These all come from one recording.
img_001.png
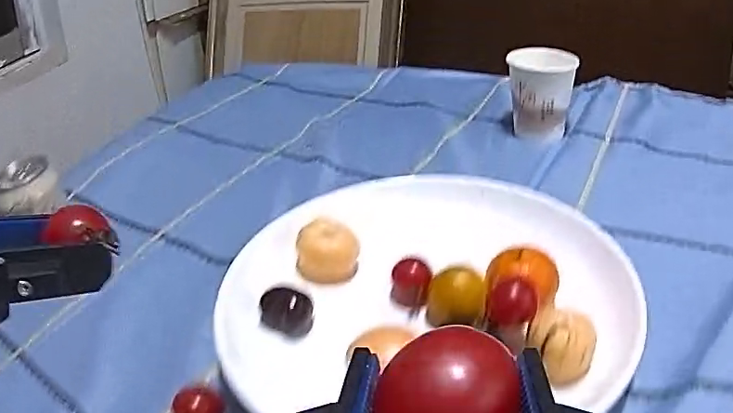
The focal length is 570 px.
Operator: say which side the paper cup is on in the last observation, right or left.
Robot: Right.
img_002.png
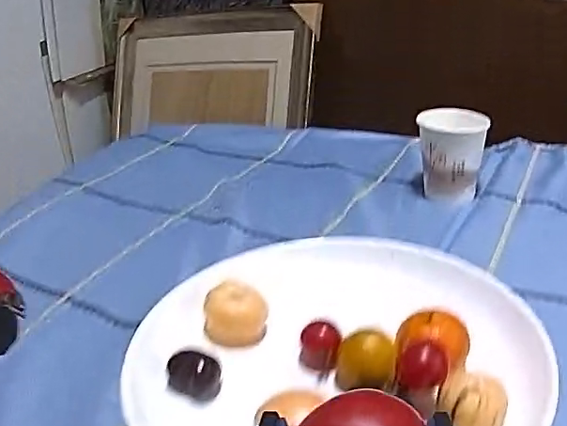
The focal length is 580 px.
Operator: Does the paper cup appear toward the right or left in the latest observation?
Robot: Right.
